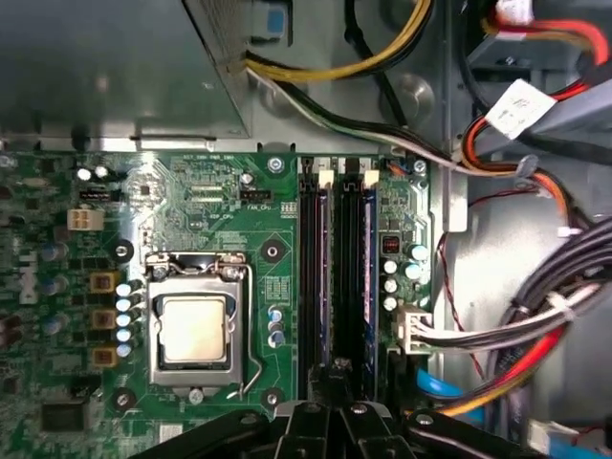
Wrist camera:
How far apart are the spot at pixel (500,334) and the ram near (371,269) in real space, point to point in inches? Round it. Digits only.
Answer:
2
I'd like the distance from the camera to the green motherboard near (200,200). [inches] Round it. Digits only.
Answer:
7
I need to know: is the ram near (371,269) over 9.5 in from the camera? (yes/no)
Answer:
No.
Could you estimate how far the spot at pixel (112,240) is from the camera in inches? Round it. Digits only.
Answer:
7
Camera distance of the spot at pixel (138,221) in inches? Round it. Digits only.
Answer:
7
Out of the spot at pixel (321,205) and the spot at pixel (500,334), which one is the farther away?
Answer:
spot at pixel (321,205)
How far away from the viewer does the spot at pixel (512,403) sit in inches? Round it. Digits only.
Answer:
6
